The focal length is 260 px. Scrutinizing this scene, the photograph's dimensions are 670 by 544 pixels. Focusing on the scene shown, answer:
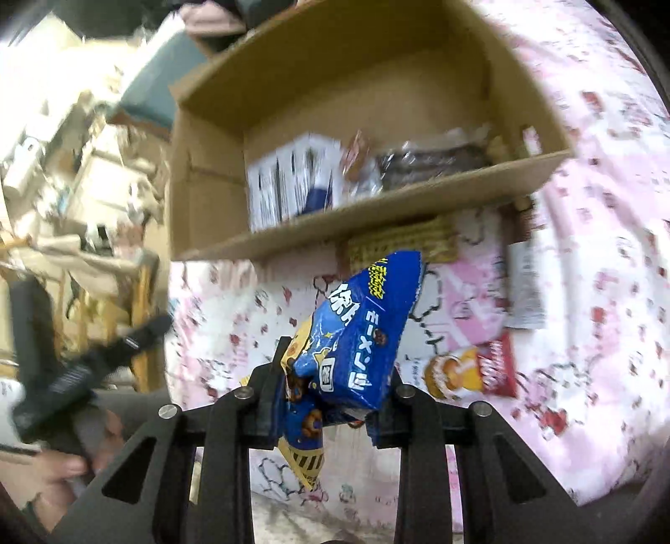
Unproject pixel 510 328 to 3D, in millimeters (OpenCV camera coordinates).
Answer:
(122, 33, 135)

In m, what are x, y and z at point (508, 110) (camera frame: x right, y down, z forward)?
(0.123, -0.112, 0.111)

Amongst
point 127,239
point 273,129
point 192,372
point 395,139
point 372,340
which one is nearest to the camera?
point 372,340

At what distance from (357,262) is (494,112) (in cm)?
17.1

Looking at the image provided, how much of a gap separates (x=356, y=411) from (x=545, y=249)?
164 millimetres

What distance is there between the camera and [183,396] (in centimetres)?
29.8

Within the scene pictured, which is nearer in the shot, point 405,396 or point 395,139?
point 405,396

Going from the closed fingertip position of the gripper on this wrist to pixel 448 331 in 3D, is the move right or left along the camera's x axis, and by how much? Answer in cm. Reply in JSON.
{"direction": "right", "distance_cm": 8.4}

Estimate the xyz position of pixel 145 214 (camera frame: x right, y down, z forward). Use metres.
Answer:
(-1.562, -0.564, 1.814)

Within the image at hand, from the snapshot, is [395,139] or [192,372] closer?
[395,139]

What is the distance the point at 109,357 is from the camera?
10.5 centimetres

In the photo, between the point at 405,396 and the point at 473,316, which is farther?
the point at 473,316

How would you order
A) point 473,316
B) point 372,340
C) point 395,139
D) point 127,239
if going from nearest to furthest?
point 372,340
point 473,316
point 395,139
point 127,239

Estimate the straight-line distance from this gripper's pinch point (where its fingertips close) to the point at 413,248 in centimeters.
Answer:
9.9

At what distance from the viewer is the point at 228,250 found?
183 mm

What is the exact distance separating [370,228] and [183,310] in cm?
28.3

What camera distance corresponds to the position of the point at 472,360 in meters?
0.132

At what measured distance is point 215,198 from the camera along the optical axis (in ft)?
0.797

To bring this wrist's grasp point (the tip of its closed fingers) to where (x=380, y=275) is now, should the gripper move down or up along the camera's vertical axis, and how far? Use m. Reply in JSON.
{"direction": "up", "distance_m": 0.038}

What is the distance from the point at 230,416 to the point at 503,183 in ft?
0.503

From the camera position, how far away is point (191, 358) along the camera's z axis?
302 mm

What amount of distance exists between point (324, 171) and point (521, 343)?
201 millimetres

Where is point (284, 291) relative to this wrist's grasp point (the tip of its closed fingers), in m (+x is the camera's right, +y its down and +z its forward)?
(-0.039, -0.024, 0.112)

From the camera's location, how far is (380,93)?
19.3 centimetres

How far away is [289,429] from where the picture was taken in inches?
3.47

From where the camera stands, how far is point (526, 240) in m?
0.132

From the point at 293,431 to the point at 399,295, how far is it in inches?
2.60
